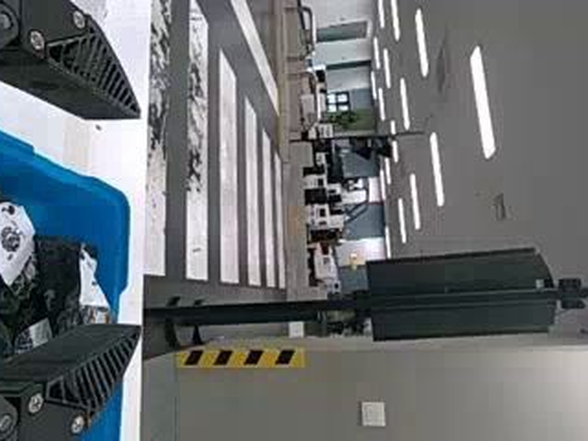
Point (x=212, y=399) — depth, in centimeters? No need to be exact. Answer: Depth: 235 centimeters.
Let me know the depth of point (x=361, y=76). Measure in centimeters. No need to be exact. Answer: 766 centimeters or so.
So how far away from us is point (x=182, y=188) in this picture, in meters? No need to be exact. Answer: Its depth is about 2.73 meters.
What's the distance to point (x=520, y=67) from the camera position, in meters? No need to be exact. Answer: That's 3.57 meters.
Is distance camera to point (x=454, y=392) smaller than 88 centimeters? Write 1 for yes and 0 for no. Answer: 0
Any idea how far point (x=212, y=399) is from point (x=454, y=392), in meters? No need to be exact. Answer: About 1.37 meters, straight-line.
